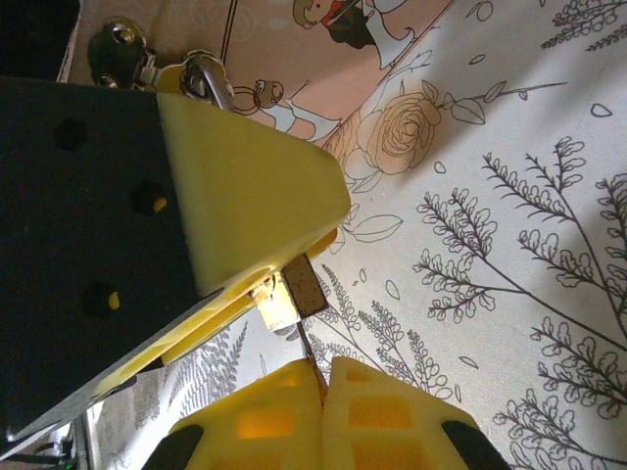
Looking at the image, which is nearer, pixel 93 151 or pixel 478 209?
pixel 93 151

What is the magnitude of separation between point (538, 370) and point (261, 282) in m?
0.061

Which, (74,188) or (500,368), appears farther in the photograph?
(500,368)

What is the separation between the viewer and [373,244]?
4.74 inches

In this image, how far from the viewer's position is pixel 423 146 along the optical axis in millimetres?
111

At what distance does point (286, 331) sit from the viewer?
0.494ft

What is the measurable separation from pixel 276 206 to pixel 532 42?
74mm

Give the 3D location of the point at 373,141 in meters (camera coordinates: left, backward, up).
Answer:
(-0.019, -0.128, 0.031)

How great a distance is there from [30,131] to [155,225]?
2.6cm

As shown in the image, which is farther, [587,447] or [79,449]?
[79,449]

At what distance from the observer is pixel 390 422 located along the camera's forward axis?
7.2 centimetres

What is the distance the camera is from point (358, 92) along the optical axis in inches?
5.37

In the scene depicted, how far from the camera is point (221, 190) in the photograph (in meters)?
0.064

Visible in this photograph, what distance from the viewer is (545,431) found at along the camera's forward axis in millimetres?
75

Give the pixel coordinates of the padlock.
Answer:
[120, 57]

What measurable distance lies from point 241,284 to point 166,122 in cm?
3.1

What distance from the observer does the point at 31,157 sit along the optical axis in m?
0.062

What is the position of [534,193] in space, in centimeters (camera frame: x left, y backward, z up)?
(-4.8, -8.4, 0.9)

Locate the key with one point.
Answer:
(309, 347)
